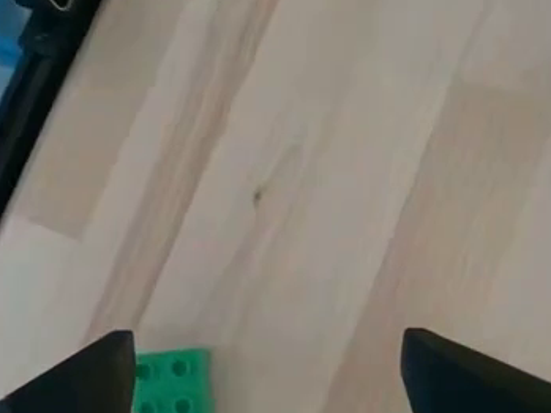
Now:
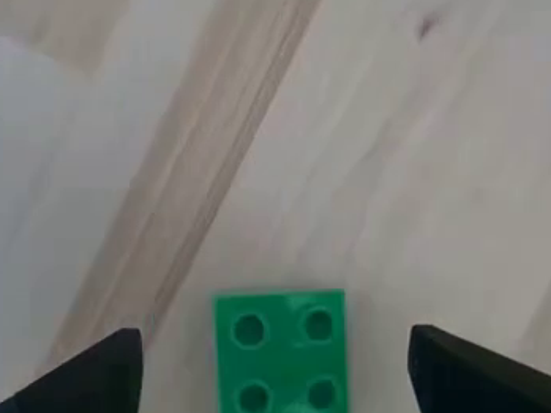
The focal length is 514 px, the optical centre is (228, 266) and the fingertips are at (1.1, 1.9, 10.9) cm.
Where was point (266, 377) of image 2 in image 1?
[153, 397]
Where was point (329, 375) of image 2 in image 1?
[186, 397]
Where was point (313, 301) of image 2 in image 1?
[178, 355]
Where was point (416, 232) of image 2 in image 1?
[258, 312]
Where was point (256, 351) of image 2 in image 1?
[146, 383]
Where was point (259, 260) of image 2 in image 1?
[167, 332]
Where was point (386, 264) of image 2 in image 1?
[242, 331]
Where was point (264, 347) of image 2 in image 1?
[150, 381]
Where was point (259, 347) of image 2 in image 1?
[147, 381]
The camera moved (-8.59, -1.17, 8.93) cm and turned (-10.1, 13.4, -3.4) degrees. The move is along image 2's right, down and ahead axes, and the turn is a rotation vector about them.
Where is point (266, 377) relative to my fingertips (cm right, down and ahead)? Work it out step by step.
Same point in image 1: (153, 397)
Lens distortion: small
Without the rotation = (153, 397) rotated by (10.1, -13.4, 3.4) degrees = (22, 300)
Shift in x = 22 - 266 = -244 px
Pixels from centre = 22 - 228 = -206 px
Depth = (focal length · move right - pixels from centre · move ahead) / shift = (514 · (-8.59) - (-206) · 8.93) / (-244) = (-4415.26 - (-1839.58)) / (-244) = -2575.68 / (-244) = 10.6 cm
Right of the camera = (x - centre x) · depth / focal length = (266 - 228) · 10.6 / 514 = 0.8 cm
Down from the camera = (y - centre y) · depth / focal length = (377 - 266) · 10.6 / 514 = 2.3 cm
Offset = (right, down, depth) - fingertips = (0.8, 2.3, 10.6) - (1.1, 1.9, 10.9) = (-0.3, 0.4, -0.3) cm
Between the fingers? yes
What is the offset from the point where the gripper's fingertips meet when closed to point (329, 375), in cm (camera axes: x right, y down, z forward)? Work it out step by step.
Same point in image 1: (186, 397)
Lens distortion: small
Without the rotation = (186, 397) rotated by (10.1, -13.4, 3.4) degrees = (58, 301)
Shift in x = 58 - 329 = -271 px
Pixels from centre = 58 - 228 = -170 px
Depth = (focal length · move right - pixels from centre · move ahead) / shift = (514 · (-8.59) - (-170) · 8.93) / (-271) = (-4415.26 - (-1518.1)) / (-271) = -2897.16 / (-271) = 10.7 cm
Right of the camera = (x - centre x) · depth / focal length = (329 - 228) · 10.7 / 514 = 2.1 cm
Down from the camera = (y - centre y) · depth / focal length = (375 - 266) · 10.7 / 514 = 2.3 cm
Offset = (right, down, depth) - fingertips = (2.1, 2.3, 10.7) - (1.1, 1.9, 10.9) = (1.0, 0.4, -0.2) cm
Between the fingers? yes
